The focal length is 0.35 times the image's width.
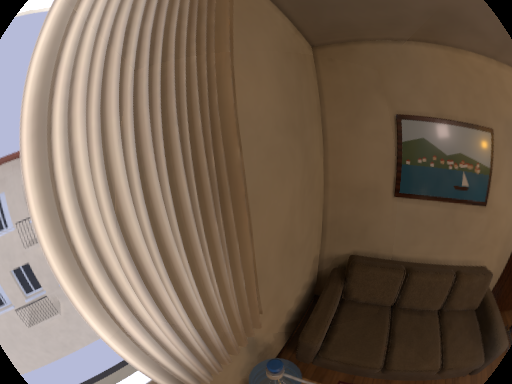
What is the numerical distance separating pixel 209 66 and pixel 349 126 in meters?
1.25

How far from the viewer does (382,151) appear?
1097 millimetres

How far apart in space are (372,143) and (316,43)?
0.93 meters

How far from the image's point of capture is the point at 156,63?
0.645ft

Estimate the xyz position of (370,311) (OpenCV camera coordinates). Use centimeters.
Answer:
(96.3, 100.5, 105.8)

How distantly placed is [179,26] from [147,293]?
1.568 feet

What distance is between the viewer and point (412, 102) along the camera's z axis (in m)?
0.84

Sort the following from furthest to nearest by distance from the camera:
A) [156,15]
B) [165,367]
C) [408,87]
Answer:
[408,87] → [165,367] → [156,15]

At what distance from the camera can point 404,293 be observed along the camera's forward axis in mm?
931

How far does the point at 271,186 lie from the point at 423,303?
1.61 m

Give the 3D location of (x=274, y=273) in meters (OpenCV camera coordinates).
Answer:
(0.090, 0.397, 0.811)

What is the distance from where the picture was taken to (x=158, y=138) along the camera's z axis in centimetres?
22.4

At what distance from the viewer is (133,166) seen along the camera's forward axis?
197 millimetres

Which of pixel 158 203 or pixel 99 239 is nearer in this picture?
pixel 99 239

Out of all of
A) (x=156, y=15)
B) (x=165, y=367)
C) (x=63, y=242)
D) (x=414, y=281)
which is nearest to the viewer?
(x=63, y=242)

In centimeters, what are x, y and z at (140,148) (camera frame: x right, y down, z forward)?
(-16.2, -6.1, 21.1)

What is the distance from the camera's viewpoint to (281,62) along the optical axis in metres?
0.71

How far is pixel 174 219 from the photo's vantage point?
0.845 feet

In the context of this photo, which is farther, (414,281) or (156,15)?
(414,281)

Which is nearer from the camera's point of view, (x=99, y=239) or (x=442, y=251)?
(x=99, y=239)

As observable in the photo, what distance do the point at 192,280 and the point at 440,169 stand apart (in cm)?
160.6

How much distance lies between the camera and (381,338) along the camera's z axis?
77.7 cm

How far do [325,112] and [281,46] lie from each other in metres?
0.72
